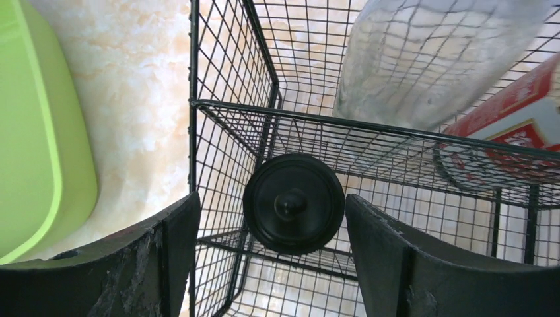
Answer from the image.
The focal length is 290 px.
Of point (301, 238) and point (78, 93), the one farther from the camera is point (78, 93).
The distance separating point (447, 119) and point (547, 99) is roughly 5.0 centimeters.
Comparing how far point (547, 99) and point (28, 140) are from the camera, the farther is point (28, 140).
